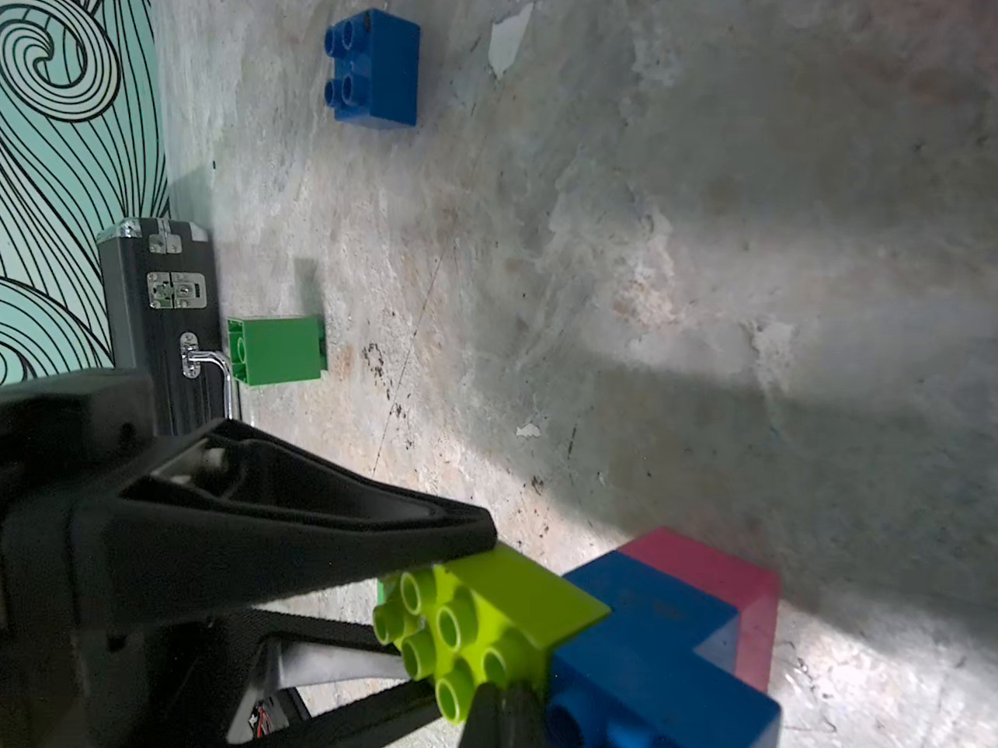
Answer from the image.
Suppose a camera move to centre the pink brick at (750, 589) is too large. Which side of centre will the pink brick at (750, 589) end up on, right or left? Left
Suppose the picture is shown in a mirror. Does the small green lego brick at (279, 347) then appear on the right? Yes
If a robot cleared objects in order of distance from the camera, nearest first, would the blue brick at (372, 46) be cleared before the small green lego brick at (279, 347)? Yes
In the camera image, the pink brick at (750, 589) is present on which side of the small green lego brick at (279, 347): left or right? Right
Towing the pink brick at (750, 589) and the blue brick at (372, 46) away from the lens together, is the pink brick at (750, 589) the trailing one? Yes
